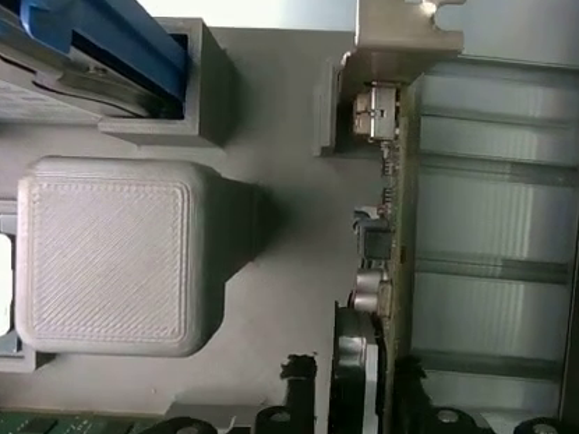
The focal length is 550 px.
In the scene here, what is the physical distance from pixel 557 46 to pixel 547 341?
0.12m

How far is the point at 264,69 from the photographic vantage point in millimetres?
217

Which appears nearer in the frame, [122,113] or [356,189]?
[122,113]

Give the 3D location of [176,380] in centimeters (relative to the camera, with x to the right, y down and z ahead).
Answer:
(-4.6, 6.6, 22.6)

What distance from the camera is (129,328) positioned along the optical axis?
80mm

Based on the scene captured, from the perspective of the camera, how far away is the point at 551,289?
219 mm

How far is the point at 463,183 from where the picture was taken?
221 mm

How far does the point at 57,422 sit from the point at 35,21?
176 millimetres

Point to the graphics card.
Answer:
(398, 289)

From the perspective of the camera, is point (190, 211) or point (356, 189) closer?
point (190, 211)

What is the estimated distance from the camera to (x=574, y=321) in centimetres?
20.3

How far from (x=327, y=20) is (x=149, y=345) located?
0.573 ft

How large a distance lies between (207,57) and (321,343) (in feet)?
0.39

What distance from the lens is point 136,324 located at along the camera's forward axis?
0.261 feet

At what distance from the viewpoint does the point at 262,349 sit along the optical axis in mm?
223

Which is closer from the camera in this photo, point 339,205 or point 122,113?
point 122,113

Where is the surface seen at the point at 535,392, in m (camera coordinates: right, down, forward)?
(0.102, 0.073, 0.221)

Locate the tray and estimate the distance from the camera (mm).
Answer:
(108,253), 79 mm

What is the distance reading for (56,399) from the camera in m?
0.23
